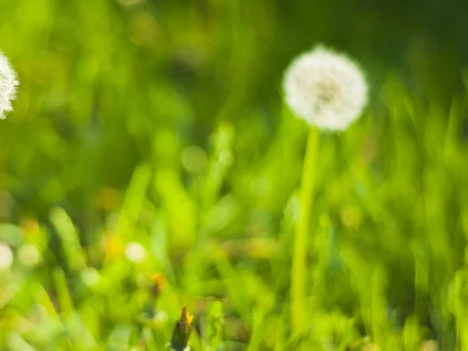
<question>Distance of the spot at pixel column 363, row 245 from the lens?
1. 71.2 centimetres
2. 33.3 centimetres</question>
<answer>1. 71.2 centimetres</answer>
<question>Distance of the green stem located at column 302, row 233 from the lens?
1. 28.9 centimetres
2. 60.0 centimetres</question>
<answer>2. 60.0 centimetres</answer>
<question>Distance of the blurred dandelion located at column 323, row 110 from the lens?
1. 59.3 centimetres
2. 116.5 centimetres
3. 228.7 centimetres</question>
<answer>1. 59.3 centimetres</answer>
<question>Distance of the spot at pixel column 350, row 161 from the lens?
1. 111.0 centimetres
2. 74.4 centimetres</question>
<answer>2. 74.4 centimetres</answer>
